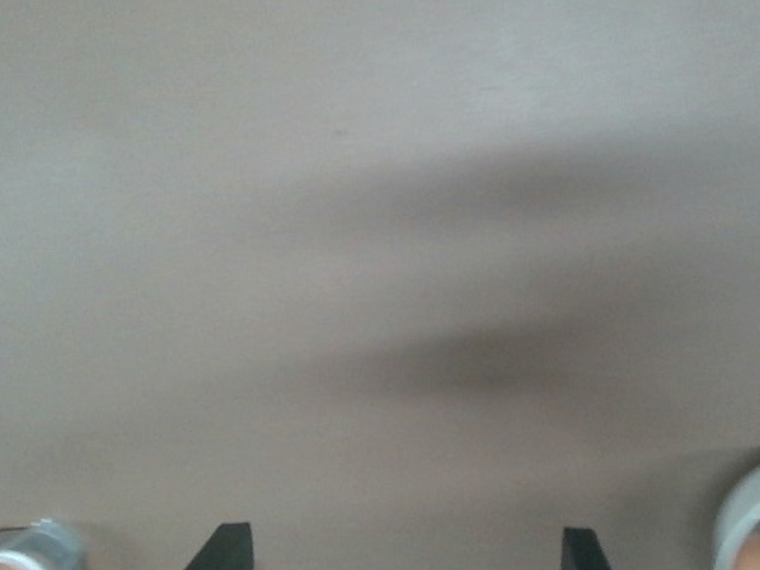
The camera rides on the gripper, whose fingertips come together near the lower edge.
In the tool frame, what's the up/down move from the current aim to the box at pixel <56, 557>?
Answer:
down 10.8 cm
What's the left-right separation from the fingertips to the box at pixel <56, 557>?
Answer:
left 22.2 cm
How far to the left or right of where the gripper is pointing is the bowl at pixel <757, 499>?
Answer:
right 15.1 cm
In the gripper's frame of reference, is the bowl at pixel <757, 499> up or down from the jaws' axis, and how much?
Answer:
down 4.1 cm
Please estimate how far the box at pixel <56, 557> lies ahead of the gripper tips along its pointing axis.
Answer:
21.1 cm
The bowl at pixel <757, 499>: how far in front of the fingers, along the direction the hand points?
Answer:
13.0 cm
